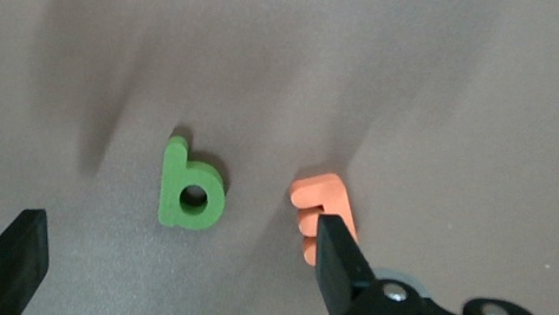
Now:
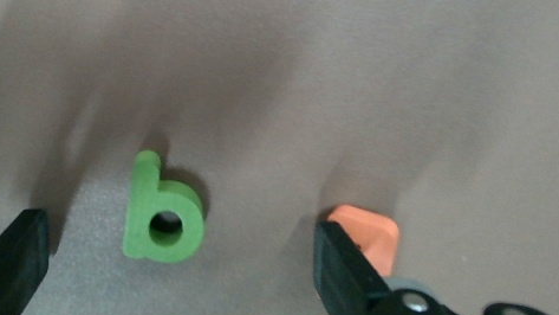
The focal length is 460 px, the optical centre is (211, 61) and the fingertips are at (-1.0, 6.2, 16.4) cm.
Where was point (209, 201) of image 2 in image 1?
[229, 178]
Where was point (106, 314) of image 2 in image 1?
[145, 278]
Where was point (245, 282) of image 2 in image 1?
[255, 251]
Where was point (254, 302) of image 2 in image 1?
[263, 269]
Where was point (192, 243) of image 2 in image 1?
[215, 214]
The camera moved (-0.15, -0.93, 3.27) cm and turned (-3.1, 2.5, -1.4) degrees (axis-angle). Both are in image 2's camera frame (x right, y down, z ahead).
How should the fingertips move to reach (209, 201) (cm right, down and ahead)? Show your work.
Same point in image 1: (229, 178)
Lens distortion: small
Without the rotation = (229, 178) rotated by (3.1, -2.5, 1.4) degrees = (206, 152)
Shift in y = 152 − 201 = -49 px
Pixels from centre = 152 − 61 = 91 px
Depth = (focal length × move down − pixels from centre × move ahead) ÷ shift = (460 × (-0.93) − 91 × 3.27) ÷ (-49) = (-427.8 − 297.57) ÷ (-49) = -725.37 ÷ (-49) = 14.8 cm
Right of the camera = (x − centre x) × depth ÷ focal length = (209 − 211) × 14.8 ÷ 460 = -0.1 cm
Down from the camera = (y − centre y) × depth ÷ focal length = (201 − 61) × 14.8 ÷ 460 = 4.5 cm
From the fingertips = (right, down, depth) − fingertips = (-0.1, 4.5, 14.8) − (-1.0, 6.2, 16.4) = (0.9, -1.7, -1.6) cm
Between the fingers? no
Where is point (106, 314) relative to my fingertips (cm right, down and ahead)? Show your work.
Same point in image 1: (145, 278)
Lens distortion: small
Without the rotation = (145, 278) rotated by (3.1, -2.5, 1.4) degrees = (121, 248)
Shift in y = 248 − 314 = -66 px
Pixels from centre = 248 − 61 = 187 px
Depth = (focal length × move down − pixels from centre × move ahead) ÷ shift = (460 × (-0.93) − 187 × 3.27) ÷ (-66) = (-427.8 − 611.49) ÷ (-66) = -1039.29 ÷ (-66) = 15.7 cm
Right of the camera = (x − centre x) × depth ÷ focal length = (106 − 211) × 15.7 ÷ 460 = -3.6 cm
Down from the camera = (y − centre y) × depth ÷ focal length = (314 − 61) × 15.7 ÷ 460 = 8.6 cm
From the fingertips = (right, down, depth) − fingertips = (-3.6, 8.6, 15.7) − (-1.0, 6.2, 16.4) = (-2.6, 2.4, -0.7) cm
Between the fingers? no
